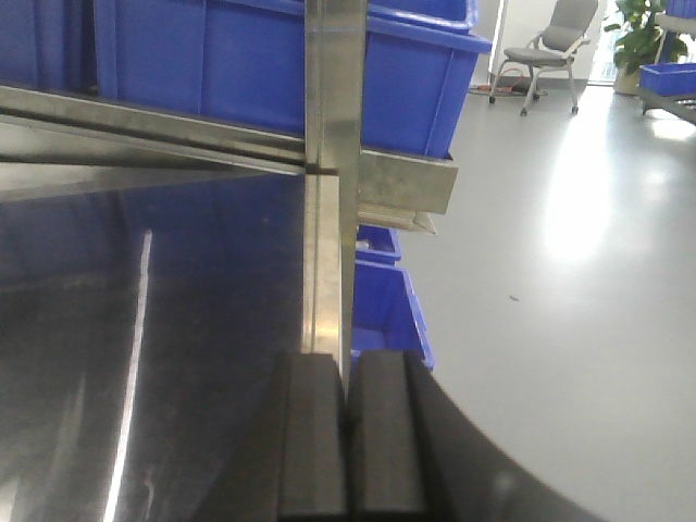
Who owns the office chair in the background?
The photo does not show who owns the office chair, so this cannot be determined.
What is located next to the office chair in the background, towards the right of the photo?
A leafy green plant in a pot stands to the right of the chair.
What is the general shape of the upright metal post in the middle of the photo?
Long, straight and narrow
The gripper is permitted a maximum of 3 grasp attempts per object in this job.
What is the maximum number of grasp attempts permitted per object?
3 grasp attempts
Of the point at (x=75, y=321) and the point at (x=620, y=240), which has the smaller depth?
the point at (x=75, y=321)
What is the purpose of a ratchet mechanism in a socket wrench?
It allows the handle to turn the fastener in one direction while swinging back freely in the other.
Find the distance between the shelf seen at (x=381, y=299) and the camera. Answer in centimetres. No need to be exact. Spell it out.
one hundred twenty-nine centimetres
